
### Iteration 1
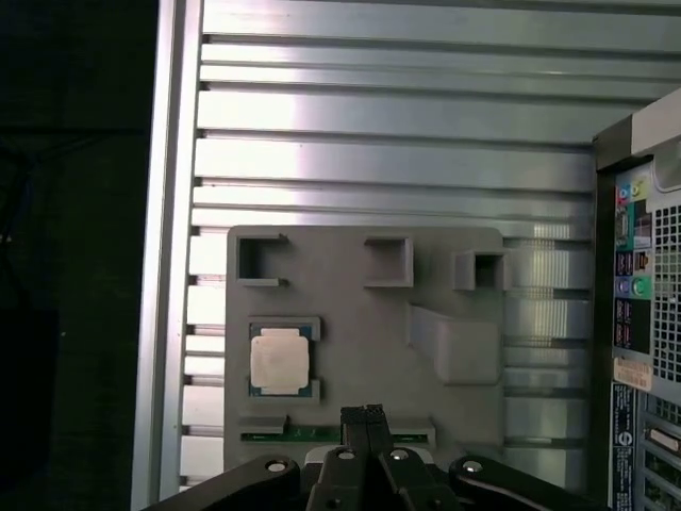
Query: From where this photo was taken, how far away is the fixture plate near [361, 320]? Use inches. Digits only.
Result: 13.1

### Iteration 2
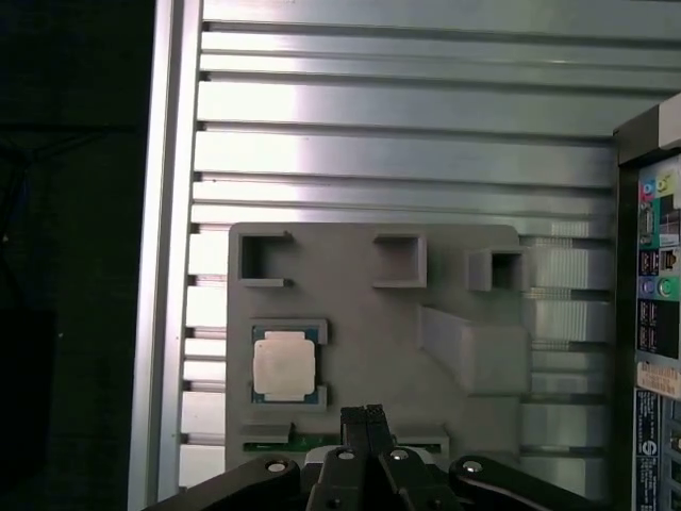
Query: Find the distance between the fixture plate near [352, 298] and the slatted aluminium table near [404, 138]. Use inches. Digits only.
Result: 5.1
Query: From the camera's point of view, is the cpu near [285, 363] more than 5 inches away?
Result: Yes.
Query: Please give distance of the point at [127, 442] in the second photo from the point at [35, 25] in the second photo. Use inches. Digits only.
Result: 47.0
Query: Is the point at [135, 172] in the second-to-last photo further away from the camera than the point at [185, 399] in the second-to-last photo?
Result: Yes.
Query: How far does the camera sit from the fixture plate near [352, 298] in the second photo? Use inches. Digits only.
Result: 12.4
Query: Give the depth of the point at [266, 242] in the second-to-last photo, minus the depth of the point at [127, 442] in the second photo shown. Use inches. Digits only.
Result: -32.2
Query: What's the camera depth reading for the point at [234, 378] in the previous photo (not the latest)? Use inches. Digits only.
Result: 13.0
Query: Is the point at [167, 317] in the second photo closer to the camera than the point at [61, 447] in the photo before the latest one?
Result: Yes.
